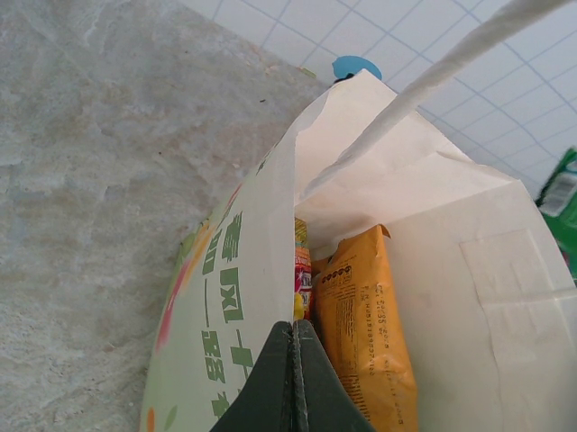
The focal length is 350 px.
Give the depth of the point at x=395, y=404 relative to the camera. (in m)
0.207 m

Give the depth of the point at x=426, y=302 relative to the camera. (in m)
0.241 m

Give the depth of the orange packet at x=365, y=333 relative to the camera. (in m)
0.223 m

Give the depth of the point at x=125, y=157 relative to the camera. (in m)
0.353 m

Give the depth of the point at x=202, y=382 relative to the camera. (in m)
0.160 m

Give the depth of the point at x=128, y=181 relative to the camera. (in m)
0.346 m

